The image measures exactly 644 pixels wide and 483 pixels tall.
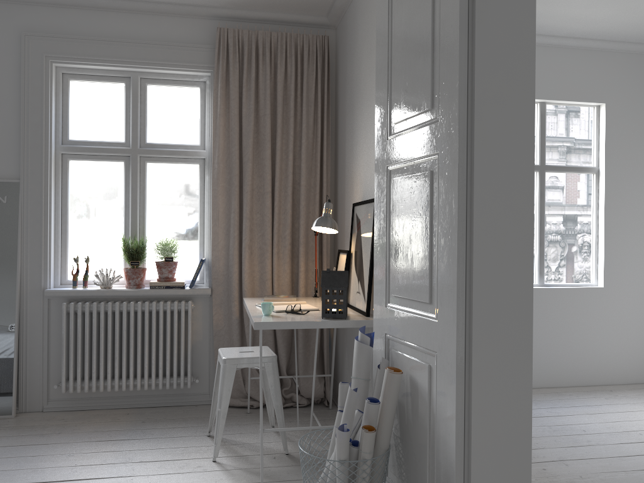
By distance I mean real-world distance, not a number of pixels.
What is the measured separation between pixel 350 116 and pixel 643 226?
2.75 metres

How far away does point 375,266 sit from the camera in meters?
2.49

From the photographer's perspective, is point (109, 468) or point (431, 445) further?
point (109, 468)

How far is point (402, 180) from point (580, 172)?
2.96 m

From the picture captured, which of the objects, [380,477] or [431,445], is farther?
[380,477]

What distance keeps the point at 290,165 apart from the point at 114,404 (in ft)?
6.73

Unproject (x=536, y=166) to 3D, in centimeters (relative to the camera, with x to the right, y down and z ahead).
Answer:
(174, -59, 452)

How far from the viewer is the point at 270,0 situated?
378 cm

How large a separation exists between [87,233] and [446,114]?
9.52 feet

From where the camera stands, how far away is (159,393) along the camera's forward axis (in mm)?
3908

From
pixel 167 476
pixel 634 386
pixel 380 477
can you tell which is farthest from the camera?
pixel 634 386

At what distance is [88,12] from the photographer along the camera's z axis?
12.5 feet

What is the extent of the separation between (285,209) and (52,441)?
6.65 feet

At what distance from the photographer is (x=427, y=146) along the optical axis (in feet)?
6.82

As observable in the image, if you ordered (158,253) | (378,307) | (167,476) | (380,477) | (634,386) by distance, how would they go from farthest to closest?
(634,386) → (158,253) → (167,476) → (378,307) → (380,477)

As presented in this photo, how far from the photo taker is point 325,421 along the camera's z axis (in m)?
3.59

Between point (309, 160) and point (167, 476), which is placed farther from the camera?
point (309, 160)

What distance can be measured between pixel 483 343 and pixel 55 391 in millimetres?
3091

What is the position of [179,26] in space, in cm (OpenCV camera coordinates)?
(-100, -150, 392)

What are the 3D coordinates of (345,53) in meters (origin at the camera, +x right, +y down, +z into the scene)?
(0.16, -1.27, 3.81)

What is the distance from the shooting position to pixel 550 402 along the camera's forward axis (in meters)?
4.07

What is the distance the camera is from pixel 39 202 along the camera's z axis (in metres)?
3.74

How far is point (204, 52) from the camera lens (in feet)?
12.9
